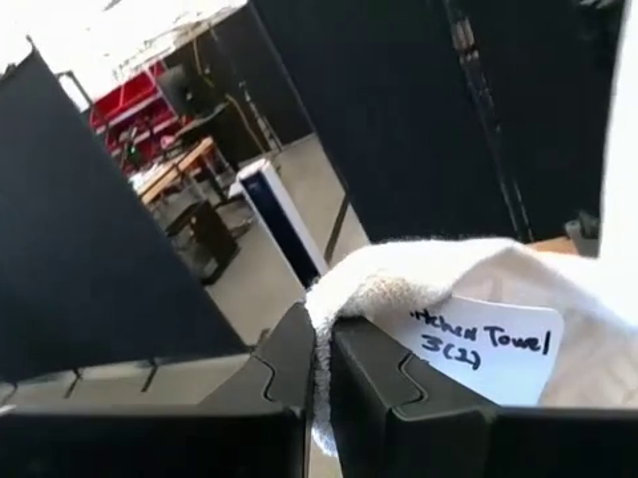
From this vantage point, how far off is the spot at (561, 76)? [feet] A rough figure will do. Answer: Depth: 4 ft.
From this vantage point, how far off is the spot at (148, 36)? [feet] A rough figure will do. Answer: Depth: 14 ft.
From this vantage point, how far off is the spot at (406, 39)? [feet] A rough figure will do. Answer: Depth: 4 ft.
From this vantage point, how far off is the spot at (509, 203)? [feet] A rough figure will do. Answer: Depth: 5 ft.
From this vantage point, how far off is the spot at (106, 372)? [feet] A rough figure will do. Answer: Depth: 10 ft.
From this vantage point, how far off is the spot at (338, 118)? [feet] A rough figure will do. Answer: Depth: 5 ft.
